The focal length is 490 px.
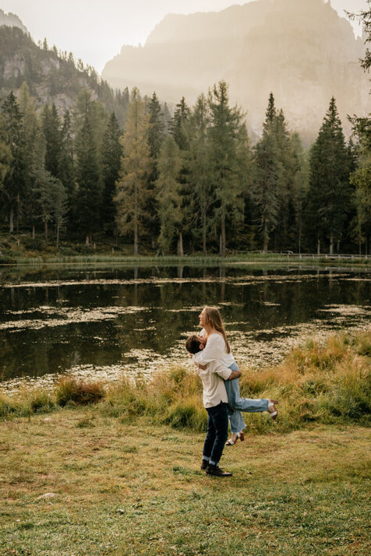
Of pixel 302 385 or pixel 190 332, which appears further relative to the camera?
pixel 190 332

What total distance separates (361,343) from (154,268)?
44201mm

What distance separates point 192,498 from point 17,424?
5.25 metres

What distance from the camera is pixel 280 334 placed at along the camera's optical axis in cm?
2050

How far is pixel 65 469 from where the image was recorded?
709 centimetres

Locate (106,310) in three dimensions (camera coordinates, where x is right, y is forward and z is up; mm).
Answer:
(-4321, 26730, -1770)

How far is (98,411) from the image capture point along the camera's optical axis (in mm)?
10868

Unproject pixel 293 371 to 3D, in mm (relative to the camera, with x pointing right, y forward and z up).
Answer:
(2907, 13408, -2523)

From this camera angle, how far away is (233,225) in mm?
72620

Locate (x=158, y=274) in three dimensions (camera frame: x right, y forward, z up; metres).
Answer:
(-2.76, 50.29, 0.33)

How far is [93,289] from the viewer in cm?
3689

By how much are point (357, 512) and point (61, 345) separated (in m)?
14.6

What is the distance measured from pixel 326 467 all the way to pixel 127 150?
65631mm

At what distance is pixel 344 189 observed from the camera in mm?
70809

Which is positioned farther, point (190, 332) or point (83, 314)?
point (83, 314)

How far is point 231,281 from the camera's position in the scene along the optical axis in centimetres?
4301

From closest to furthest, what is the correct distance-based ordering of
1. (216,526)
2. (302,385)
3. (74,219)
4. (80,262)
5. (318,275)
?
(216,526) < (302,385) < (318,275) < (80,262) < (74,219)

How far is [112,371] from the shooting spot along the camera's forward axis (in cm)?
1485

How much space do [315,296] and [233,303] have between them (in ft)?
23.8

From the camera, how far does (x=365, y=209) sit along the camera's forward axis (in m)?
67.6

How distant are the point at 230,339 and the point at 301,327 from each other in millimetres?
4606

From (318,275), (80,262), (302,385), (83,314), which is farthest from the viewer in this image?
(80,262)

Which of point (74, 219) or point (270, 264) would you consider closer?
point (270, 264)
